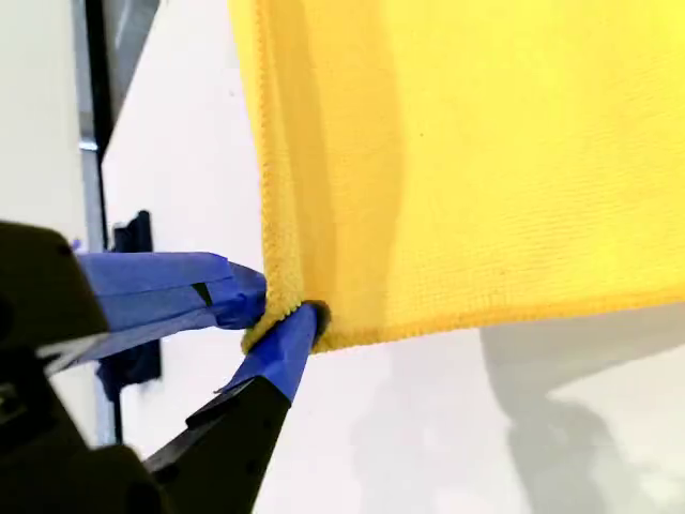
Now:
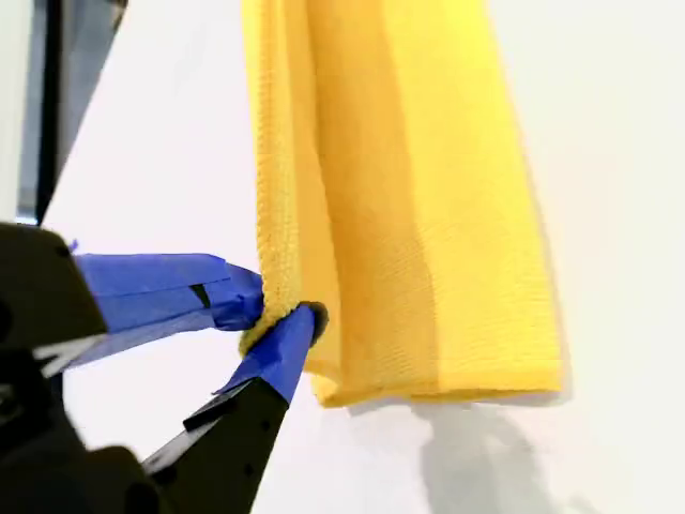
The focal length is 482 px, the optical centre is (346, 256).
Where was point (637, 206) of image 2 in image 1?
out of view
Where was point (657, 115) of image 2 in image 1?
out of view
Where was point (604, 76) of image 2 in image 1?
out of view
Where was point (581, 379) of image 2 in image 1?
out of view
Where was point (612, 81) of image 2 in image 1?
out of view
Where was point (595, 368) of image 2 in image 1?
out of view
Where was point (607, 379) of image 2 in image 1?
out of view
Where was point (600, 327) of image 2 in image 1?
out of view
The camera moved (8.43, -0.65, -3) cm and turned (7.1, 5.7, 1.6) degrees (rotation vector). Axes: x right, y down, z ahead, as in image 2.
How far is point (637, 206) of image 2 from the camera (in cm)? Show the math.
Same point in image 1: out of view, so can't triangulate
Estimated depth ≈ 14.8 cm
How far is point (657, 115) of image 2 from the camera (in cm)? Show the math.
Same point in image 1: out of view, so can't triangulate
Estimated depth ≈ 14.5 cm
